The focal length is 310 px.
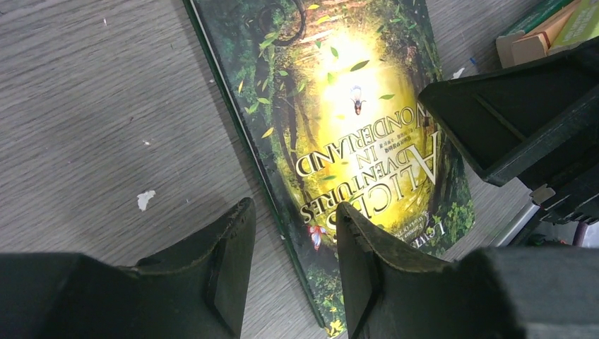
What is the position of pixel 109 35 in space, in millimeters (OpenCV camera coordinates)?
(-85, -61, 136)

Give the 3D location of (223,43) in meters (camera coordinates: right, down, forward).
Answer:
(-0.036, -0.060, 0.143)

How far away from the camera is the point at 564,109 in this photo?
13.3 centimetres

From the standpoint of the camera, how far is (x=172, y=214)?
15.3 centimetres

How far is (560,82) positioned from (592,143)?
0.078 meters

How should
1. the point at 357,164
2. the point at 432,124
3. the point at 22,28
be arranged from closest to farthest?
the point at 22,28
the point at 357,164
the point at 432,124

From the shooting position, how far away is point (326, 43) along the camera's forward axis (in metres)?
0.168

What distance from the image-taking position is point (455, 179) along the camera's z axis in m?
0.226

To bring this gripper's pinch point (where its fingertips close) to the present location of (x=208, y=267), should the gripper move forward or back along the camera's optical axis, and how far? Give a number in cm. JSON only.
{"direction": "back", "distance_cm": 7.6}

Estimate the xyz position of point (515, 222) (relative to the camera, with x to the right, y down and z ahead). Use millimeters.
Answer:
(206, 48, 288)

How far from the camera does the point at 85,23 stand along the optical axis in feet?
0.431

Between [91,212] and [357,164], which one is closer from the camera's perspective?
[91,212]

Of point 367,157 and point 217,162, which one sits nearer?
point 217,162

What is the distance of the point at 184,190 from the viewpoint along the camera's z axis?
15.5cm

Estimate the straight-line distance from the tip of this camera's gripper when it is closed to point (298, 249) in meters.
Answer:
0.032

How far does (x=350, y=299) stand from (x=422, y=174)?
0.132 metres

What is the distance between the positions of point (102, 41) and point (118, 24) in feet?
0.035

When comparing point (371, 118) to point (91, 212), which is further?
point (371, 118)

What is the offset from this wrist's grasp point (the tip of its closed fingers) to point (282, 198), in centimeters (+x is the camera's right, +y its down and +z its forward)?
(-0.6, -0.3, 1.4)

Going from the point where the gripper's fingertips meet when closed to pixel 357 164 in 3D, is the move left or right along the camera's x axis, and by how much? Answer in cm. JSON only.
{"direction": "right", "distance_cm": 3.7}

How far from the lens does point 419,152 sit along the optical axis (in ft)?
0.678

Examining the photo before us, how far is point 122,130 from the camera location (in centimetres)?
14.1

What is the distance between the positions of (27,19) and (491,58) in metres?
0.308

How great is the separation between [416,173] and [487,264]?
0.596ft

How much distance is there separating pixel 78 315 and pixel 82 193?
12.3 centimetres

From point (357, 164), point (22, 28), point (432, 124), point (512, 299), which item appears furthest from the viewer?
point (432, 124)

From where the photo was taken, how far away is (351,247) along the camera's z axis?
100 millimetres
